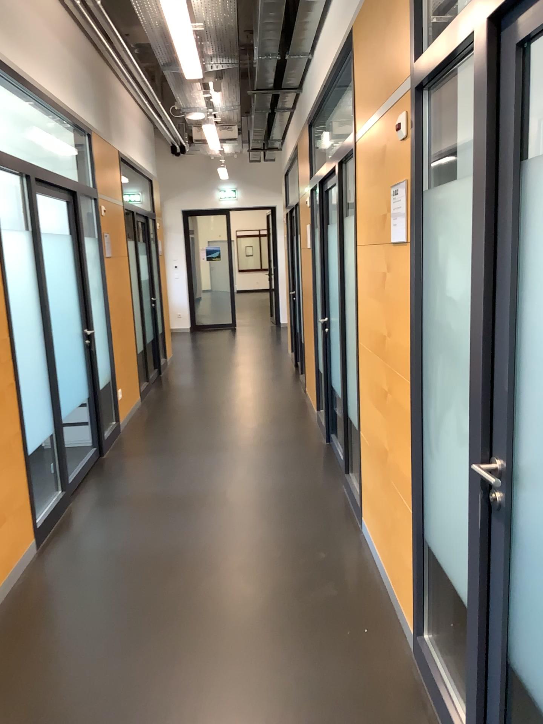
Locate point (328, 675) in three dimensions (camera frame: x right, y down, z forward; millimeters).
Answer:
(214, 1190, 2229)

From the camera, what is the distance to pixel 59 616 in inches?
105

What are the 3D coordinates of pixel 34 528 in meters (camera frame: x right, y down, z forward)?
(-1.28, 0.95, 3.27)

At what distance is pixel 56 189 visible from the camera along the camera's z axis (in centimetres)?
407

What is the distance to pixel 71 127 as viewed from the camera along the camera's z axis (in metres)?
4.35

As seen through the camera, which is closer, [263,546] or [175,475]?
[263,546]

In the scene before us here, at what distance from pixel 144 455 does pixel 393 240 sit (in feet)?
10.2

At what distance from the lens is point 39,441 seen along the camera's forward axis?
10.9 feet

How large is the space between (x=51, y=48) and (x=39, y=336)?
2.03m

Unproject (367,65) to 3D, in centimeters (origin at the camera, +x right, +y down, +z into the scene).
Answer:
(41, -122, 254)

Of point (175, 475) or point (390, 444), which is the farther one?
point (175, 475)

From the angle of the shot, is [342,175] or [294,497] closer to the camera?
[294,497]

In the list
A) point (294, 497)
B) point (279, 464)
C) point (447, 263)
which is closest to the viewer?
point (447, 263)

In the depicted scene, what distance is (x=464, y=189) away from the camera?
1.60 metres

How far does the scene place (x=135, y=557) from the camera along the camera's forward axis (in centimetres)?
316

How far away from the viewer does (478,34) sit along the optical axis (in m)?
1.40

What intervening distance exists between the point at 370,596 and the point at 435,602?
70 centimetres

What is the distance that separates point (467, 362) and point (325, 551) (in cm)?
178

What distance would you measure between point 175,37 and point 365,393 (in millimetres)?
2590

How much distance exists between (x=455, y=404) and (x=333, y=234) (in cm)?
278

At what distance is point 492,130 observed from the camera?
54.5 inches

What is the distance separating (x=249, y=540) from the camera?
3.29 metres

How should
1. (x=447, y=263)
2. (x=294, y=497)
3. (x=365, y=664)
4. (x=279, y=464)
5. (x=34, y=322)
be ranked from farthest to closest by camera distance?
(x=279, y=464) → (x=294, y=497) → (x=34, y=322) → (x=365, y=664) → (x=447, y=263)
